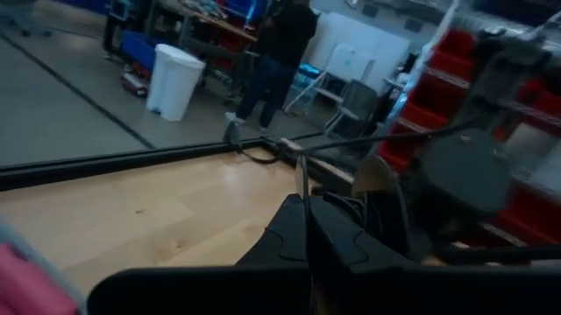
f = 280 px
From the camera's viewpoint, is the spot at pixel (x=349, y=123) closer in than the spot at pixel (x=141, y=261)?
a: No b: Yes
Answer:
a: No
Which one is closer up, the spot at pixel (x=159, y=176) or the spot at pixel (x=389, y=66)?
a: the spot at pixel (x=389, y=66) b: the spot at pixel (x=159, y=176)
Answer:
b: the spot at pixel (x=159, y=176)
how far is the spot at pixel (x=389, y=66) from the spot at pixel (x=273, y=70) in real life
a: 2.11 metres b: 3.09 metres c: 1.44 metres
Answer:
a: 2.11 metres
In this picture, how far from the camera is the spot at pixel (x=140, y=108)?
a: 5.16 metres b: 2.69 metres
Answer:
b: 2.69 metres
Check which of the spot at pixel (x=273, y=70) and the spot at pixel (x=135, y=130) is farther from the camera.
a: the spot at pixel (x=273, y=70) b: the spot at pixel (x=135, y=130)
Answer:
a: the spot at pixel (x=273, y=70)
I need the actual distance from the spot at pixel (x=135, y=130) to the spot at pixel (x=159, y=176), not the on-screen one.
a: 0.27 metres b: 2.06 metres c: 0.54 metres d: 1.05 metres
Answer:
b: 2.06 metres
